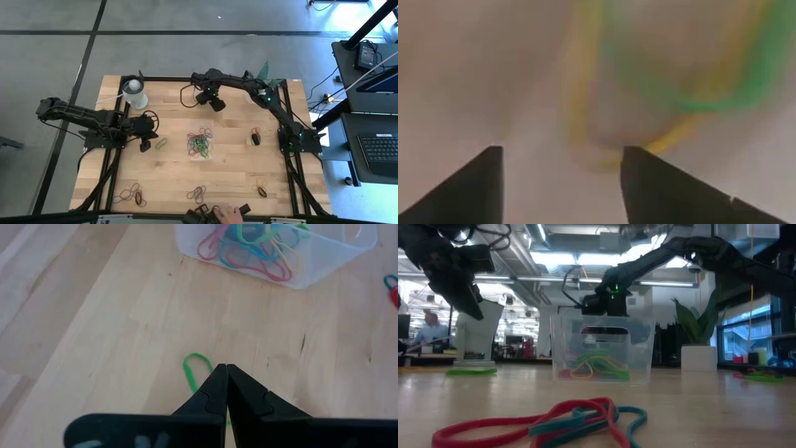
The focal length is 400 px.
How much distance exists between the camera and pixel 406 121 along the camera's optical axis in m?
0.106

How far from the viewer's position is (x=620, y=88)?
0.110m

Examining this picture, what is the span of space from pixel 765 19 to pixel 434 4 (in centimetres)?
8.1

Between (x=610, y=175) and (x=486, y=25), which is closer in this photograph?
(x=486, y=25)

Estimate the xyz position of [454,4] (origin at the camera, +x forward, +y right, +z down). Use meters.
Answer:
(0.096, -0.035, -0.027)

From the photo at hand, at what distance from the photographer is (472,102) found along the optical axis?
106 mm

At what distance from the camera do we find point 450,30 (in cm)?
9.8

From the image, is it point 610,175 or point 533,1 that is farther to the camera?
point 610,175

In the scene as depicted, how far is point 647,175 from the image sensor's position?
92mm

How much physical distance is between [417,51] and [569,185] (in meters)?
0.057

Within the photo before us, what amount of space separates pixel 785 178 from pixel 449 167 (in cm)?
9.6

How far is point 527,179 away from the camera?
4.62 inches

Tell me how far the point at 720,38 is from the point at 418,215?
0.271 feet

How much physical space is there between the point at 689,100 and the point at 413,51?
0.074 meters

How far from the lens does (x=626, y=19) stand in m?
0.103

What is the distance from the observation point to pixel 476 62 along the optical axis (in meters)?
0.102

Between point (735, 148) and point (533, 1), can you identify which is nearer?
point (533, 1)

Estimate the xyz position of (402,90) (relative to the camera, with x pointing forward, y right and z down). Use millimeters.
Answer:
(102, -53, -6)

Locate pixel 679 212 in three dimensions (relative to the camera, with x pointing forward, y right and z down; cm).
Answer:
(7.9, 1.5, 1.9)

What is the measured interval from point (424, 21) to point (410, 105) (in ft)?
0.078

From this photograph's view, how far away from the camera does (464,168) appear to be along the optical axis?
8.6 centimetres
